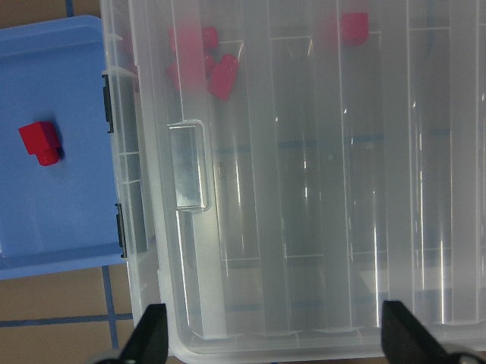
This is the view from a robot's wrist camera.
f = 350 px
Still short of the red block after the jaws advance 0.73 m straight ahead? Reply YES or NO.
NO
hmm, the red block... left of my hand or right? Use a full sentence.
Measured against the claw, the red block lies left.
